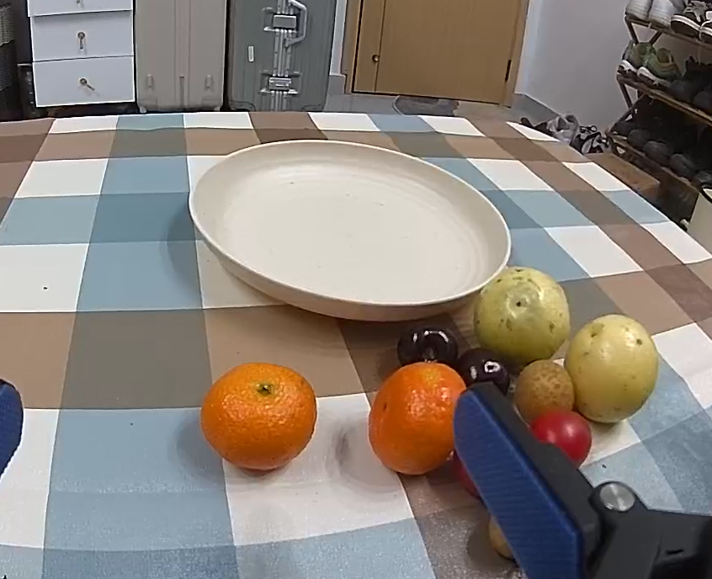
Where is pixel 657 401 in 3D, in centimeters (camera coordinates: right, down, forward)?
(17.2, 6.5, 25.0)

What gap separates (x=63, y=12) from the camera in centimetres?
126.1

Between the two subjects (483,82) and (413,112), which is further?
(483,82)

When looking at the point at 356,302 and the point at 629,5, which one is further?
the point at 629,5

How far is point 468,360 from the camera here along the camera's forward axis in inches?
8.93

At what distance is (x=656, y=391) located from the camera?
25.7 centimetres

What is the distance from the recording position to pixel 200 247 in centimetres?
29.8

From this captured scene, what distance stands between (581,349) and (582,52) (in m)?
2.407

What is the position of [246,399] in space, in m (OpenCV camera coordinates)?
(-0.036, 0.038, 0.172)

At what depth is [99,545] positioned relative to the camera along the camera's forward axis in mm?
145

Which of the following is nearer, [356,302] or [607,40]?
[356,302]

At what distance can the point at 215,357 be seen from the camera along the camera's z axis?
9.02 inches

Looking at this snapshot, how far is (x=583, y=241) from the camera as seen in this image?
387mm

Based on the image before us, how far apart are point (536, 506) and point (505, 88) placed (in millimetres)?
2861

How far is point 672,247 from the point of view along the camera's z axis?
40.9 centimetres

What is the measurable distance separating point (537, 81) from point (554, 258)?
2.547 meters

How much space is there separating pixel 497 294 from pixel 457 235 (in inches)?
4.65

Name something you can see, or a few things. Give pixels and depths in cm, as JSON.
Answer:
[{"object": "checked tabletop", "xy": [82, 287], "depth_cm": 24.8}, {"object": "lone orange", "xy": [259, 416], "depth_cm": 16.9}, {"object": "dark plums", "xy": [428, 346], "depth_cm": 23.1}, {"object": "small brown fruit", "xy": [542, 387], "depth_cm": 21.3}]
